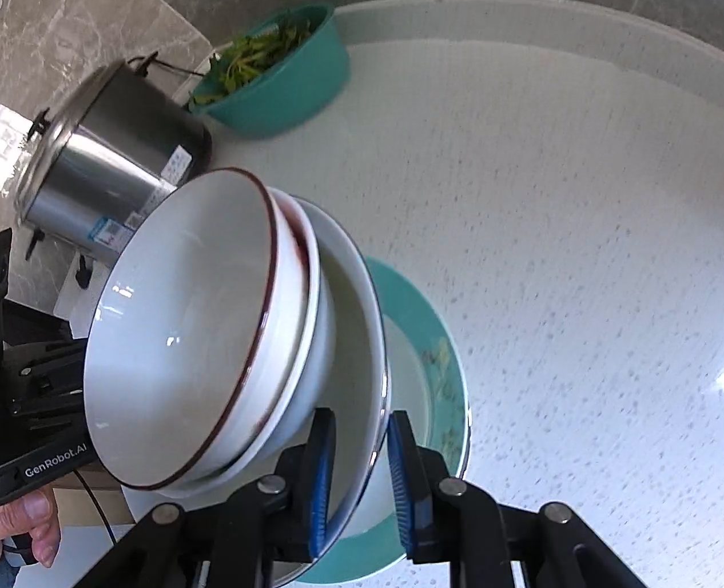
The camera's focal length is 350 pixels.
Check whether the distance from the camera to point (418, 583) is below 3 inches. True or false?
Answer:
false
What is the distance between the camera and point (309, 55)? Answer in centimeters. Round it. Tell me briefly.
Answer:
From where the picture was taken, point (309, 55) is about 28 centimeters away.
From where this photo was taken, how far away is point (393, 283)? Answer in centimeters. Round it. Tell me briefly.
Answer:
From where the picture was taken, point (393, 283) is about 15 centimeters away.
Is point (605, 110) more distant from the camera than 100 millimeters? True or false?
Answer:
true
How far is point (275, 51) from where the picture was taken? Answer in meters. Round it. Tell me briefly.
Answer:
The distance between the lens and point (275, 51) is 0.31 meters.
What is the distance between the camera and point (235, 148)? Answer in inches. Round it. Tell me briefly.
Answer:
In camera coordinates, point (235, 148) has a depth of 15 inches.
